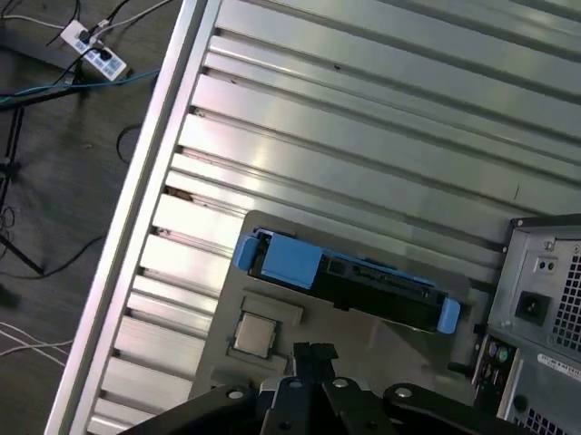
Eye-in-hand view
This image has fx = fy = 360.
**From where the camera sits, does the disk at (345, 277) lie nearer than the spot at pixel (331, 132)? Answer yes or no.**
yes

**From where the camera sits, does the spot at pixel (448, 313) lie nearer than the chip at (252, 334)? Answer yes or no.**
yes

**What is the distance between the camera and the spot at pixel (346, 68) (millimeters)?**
350 mm

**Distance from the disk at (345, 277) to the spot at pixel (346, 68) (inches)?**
9.7 in

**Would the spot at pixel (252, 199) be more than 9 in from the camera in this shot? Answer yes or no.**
yes

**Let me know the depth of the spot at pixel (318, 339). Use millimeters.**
327 mm

